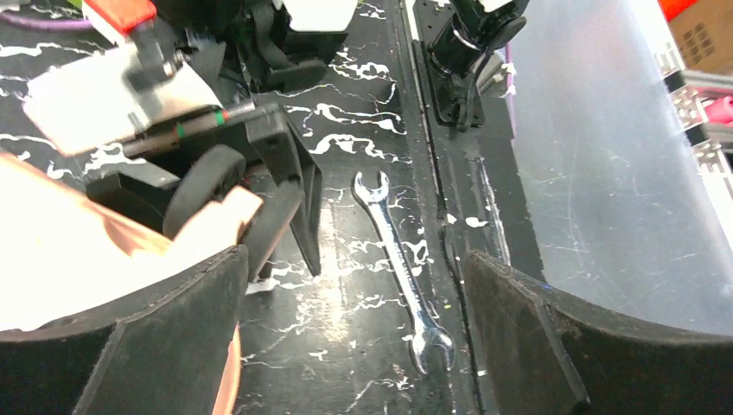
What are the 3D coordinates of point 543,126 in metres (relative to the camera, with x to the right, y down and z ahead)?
(0.265, -0.122, 0.535)

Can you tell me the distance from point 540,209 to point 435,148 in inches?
6.37

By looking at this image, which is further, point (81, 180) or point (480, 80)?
point (480, 80)

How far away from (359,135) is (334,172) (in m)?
0.06

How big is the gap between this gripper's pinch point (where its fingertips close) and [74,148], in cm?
12.3

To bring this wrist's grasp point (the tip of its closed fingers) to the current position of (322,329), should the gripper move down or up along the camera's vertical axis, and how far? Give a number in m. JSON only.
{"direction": "down", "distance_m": 0.095}

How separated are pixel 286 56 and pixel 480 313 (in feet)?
0.77

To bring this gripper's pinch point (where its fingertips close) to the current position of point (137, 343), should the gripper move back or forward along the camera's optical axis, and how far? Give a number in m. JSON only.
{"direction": "back", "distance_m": 0.073}

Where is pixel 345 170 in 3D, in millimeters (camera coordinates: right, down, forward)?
(-16, -45, 415)

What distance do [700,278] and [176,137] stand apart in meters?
0.70

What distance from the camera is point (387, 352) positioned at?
0.37 metres

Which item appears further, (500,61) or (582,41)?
(582,41)

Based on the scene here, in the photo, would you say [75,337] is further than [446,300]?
No

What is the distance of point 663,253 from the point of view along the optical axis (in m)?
0.53

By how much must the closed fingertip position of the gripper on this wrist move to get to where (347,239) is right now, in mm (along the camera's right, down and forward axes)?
(-10, 12, 242)

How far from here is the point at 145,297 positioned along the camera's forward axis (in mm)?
92

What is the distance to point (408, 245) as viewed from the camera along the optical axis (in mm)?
411

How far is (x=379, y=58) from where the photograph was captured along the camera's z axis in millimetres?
480

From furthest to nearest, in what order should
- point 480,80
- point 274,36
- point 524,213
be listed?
point 480,80 → point 524,213 → point 274,36

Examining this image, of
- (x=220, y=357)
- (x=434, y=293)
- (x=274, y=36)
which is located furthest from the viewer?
(x=434, y=293)

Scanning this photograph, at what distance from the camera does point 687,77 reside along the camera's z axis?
0.65 meters

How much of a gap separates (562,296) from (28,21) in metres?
0.50

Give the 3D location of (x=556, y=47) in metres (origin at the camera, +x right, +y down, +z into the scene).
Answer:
(0.321, -0.267, 0.603)

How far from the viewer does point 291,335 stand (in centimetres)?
34.6

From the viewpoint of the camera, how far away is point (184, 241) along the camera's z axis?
15.5 cm

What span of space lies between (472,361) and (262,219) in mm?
313

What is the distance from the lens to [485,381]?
394mm
